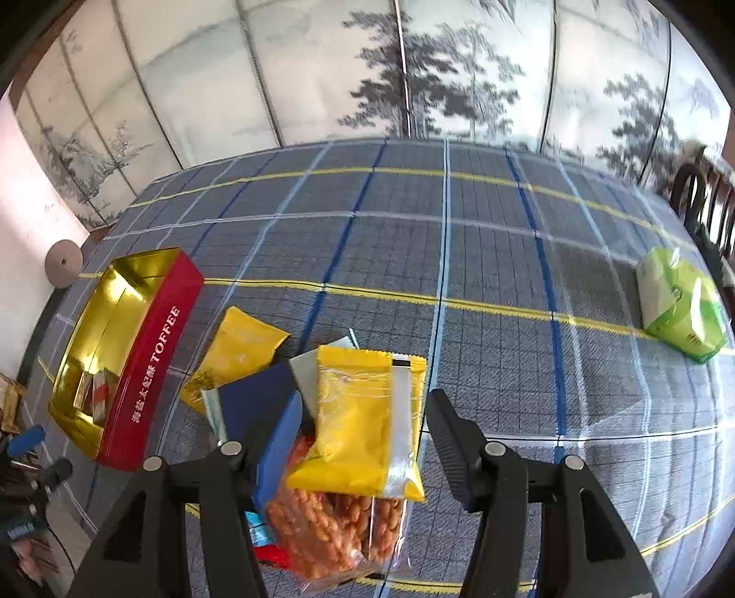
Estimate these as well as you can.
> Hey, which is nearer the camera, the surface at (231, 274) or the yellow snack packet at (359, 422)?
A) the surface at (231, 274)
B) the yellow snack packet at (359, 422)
B
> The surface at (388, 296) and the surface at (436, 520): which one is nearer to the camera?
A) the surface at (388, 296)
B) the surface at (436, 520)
B
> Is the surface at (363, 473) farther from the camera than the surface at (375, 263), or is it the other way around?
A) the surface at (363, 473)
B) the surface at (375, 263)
B
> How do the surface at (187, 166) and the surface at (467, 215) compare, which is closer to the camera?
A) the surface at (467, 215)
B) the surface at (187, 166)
A
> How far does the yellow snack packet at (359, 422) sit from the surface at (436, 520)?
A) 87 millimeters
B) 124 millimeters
A
